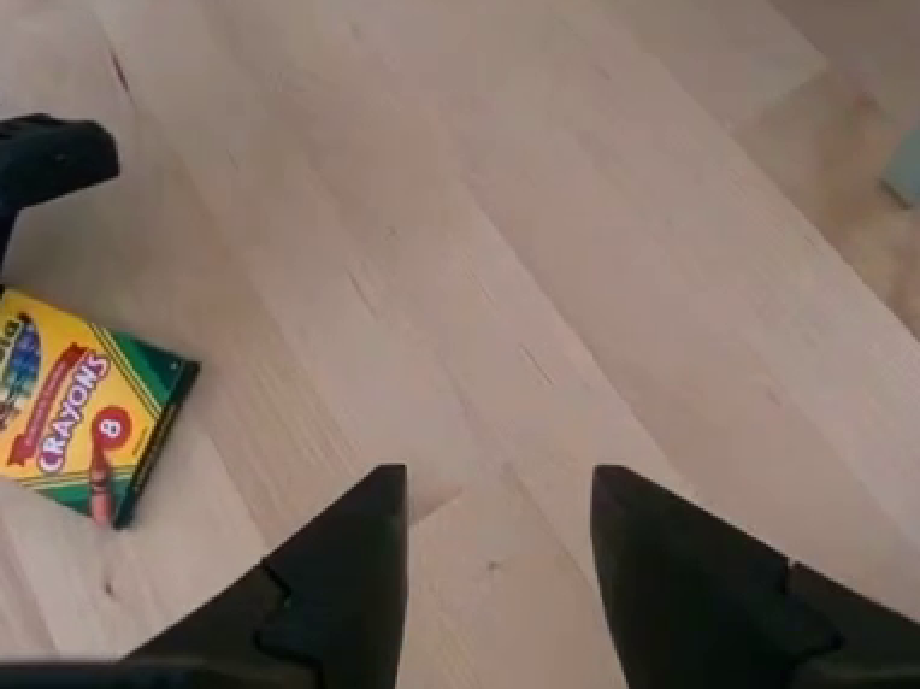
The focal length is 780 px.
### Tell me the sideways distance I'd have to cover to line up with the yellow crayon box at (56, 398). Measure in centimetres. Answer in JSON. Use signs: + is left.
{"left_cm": 16.6}

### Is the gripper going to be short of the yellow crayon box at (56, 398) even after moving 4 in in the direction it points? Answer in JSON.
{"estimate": true}

